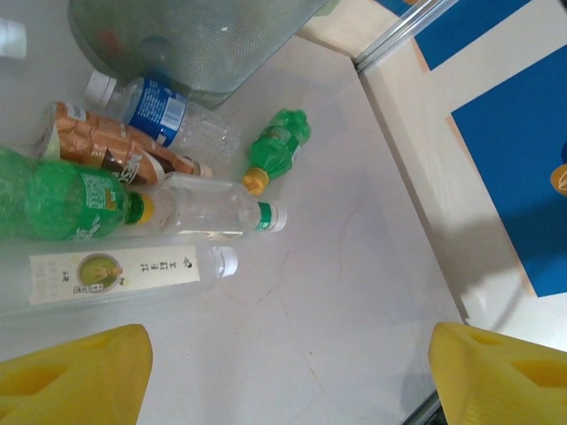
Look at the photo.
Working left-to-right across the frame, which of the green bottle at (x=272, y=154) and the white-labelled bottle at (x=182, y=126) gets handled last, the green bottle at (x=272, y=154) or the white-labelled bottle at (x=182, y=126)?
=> the green bottle
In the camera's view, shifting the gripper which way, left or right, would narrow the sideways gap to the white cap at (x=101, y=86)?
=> left
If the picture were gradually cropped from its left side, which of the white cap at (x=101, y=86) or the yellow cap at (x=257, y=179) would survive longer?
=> the yellow cap
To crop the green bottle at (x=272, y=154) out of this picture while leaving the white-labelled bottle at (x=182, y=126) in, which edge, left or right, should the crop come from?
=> right
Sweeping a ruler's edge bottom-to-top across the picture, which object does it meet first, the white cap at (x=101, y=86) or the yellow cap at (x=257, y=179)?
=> the yellow cap
